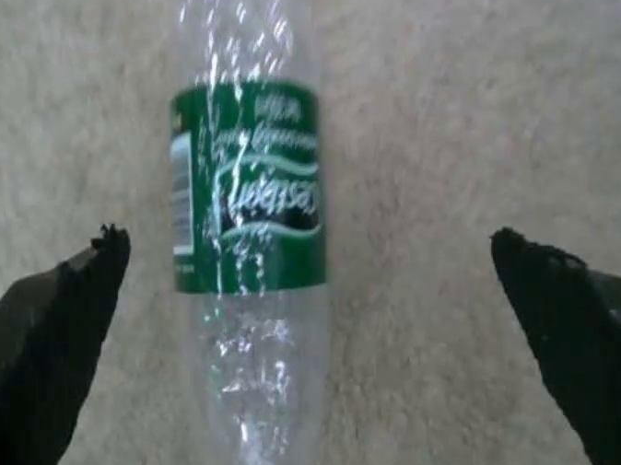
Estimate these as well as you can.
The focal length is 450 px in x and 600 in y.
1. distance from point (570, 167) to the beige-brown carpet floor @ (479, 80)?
5.0 cm
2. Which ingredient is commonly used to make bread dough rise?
Yeast
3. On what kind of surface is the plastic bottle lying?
The plastic bottle is lying on a beige, carpet-like surface.
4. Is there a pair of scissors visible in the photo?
No, there are no scissors visible in the photo.
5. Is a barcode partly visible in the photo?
Yes, it is.
